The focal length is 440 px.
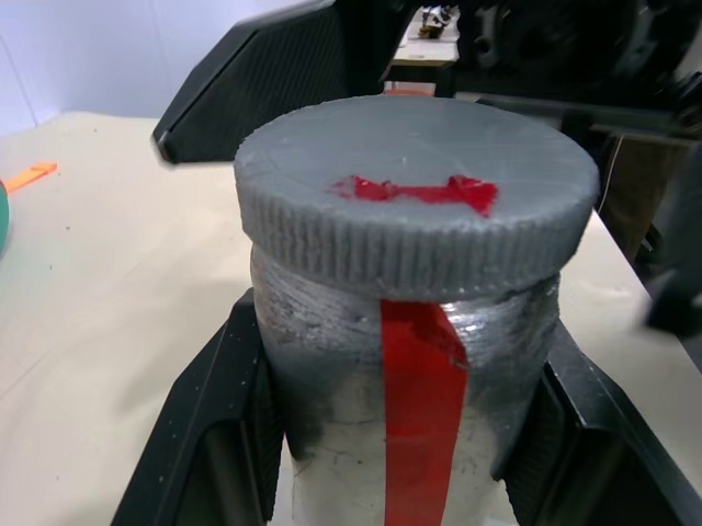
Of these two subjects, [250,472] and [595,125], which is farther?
[595,125]

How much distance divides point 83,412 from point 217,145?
0.21m

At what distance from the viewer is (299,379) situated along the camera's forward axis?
0.201ft

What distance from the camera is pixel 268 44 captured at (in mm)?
85

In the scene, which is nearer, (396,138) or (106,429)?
(396,138)

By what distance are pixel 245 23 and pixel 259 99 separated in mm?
16

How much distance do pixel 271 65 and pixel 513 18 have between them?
60mm

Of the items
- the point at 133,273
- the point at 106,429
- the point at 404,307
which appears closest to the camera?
the point at 404,307

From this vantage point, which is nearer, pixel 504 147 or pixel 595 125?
pixel 504 147

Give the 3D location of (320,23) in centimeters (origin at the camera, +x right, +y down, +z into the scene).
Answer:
(-0.6, -5.2, 9.3)

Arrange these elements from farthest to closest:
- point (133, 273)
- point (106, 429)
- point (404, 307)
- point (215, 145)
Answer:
point (133, 273)
point (106, 429)
point (215, 145)
point (404, 307)

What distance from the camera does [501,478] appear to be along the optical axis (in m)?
0.07

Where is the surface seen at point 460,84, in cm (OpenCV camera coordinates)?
(3.1, -5.0, 12.0)

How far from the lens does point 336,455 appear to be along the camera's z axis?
0.212 ft

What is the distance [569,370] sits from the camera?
0.06 m

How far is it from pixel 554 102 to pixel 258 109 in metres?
0.07

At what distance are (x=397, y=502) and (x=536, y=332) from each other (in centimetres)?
3.4

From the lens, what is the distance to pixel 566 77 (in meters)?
0.10

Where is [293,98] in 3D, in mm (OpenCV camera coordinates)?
(-13, -37, 96)

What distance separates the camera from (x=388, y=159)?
60 millimetres

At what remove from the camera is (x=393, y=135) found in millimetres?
66

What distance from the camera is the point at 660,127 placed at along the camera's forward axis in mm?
96
